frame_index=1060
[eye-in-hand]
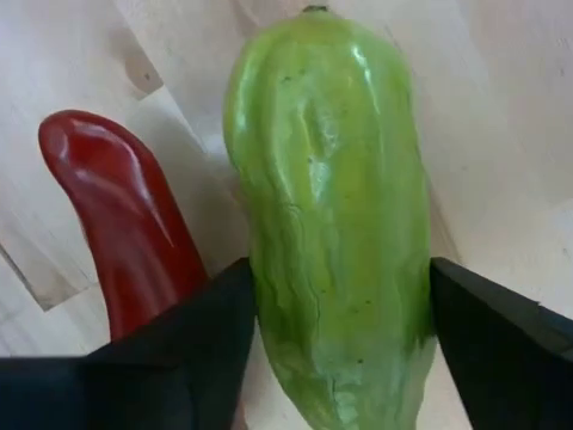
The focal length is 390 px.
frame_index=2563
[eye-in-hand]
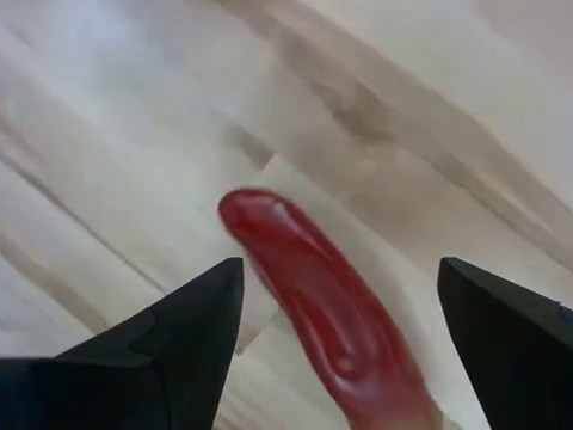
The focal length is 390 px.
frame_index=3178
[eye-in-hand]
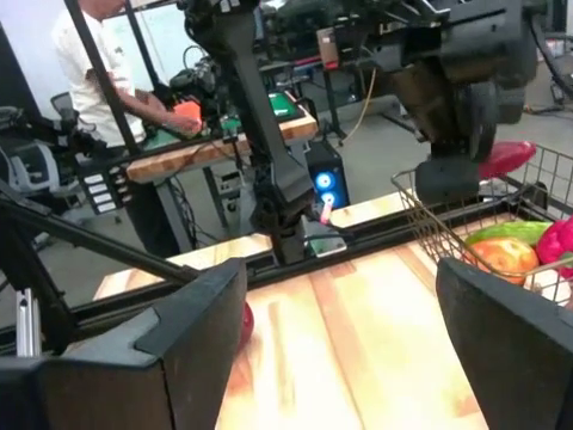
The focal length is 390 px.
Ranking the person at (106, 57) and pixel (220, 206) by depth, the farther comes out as pixel (220, 206).
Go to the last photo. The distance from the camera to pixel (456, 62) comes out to 31 cm.
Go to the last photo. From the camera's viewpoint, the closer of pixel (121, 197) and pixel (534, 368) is pixel (534, 368).
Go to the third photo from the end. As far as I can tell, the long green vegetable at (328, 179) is 8 cm from the camera.
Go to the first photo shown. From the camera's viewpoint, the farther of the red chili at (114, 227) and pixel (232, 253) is pixel (232, 253).
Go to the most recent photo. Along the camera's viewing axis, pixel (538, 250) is 44 cm out.
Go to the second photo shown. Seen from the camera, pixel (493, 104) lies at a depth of 14 cm.
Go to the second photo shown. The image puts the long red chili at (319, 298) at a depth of 15 cm.
